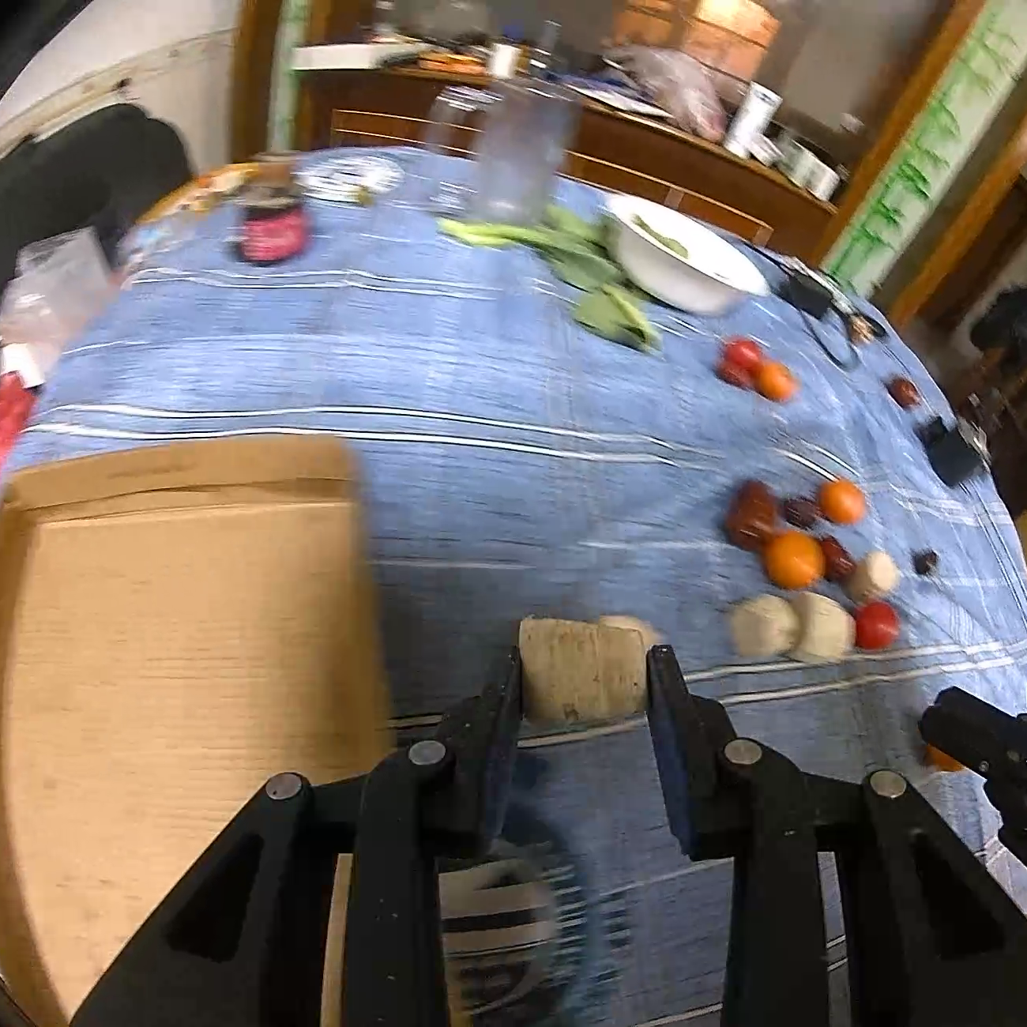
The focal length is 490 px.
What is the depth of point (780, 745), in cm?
20.5
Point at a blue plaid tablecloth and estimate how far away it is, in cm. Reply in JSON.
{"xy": [509, 411], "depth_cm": 26.0}
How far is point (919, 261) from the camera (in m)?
0.78
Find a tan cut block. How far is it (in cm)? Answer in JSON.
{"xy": [584, 668], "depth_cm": 10.6}
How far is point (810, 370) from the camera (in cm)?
37.3
